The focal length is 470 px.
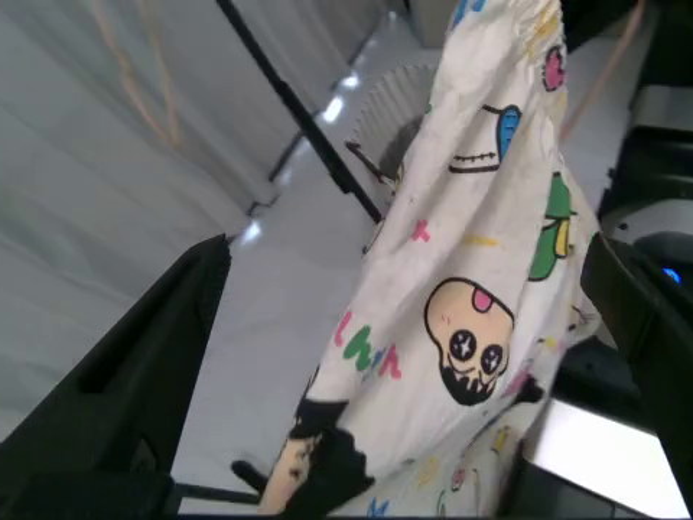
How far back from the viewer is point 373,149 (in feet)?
3.98

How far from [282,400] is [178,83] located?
0.99 meters

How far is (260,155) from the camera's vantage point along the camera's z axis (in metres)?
1.81

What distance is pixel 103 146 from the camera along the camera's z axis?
54.64 inches

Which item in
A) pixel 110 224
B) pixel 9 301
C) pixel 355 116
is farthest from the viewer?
pixel 355 116

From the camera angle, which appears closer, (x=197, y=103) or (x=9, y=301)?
(x=9, y=301)

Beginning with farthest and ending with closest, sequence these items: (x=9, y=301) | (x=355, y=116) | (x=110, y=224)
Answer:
(x=355, y=116)
(x=110, y=224)
(x=9, y=301)

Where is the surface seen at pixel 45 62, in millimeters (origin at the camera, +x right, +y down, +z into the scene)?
(-755, -497, 1207)

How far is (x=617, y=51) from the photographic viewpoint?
145.4 cm

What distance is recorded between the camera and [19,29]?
1140 millimetres

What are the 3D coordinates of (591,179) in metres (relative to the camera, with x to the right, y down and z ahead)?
(0.694, -0.226, 1.281)

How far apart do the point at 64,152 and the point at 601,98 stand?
1.58 m

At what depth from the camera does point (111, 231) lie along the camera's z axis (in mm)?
1474

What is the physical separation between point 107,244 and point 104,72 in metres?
0.50

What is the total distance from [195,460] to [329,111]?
4.555 ft

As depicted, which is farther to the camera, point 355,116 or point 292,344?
point 355,116

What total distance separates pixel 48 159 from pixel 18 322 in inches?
18.00

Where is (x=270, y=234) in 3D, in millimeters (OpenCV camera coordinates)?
(-272, -91, 1736)

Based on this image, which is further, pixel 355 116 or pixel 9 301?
pixel 355 116

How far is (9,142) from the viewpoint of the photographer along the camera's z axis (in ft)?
3.96

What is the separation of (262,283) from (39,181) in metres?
0.70

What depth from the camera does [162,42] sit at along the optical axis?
1385 mm

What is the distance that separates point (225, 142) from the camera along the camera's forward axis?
157.6 cm
